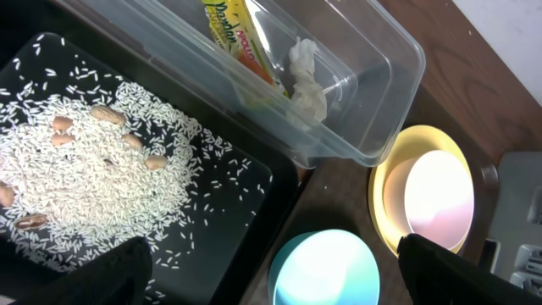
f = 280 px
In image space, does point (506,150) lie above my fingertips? yes
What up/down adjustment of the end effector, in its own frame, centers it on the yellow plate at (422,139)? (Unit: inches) down 2.9 inches
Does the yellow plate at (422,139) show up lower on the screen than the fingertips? no
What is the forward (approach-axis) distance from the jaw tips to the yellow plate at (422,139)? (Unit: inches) about 10.7 inches
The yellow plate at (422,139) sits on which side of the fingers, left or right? right
